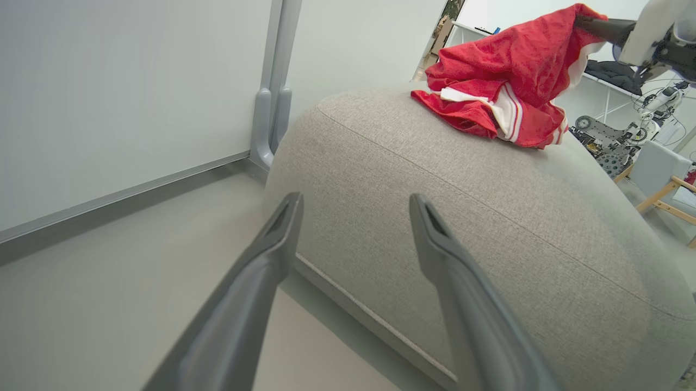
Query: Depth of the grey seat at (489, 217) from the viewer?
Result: 10.8 inches
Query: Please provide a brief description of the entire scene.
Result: The view shows an indoor space with a large grey upholstered piece of furniture, on which a red fabric item with white trim rests while a dark gripper-like device holds part of it. Pale partition panels stand on the left and behind the furniture, and two grey gripper fingers extend into the foreground. Mechanical equipment and a chair with wooden legs are visible in the background on the right.
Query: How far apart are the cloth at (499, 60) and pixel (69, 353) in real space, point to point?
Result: 26.5 inches
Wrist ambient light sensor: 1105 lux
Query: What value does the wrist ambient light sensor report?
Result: 1105 lux
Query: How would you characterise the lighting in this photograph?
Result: Bright and fairly even
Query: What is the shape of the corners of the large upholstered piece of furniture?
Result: Rounded
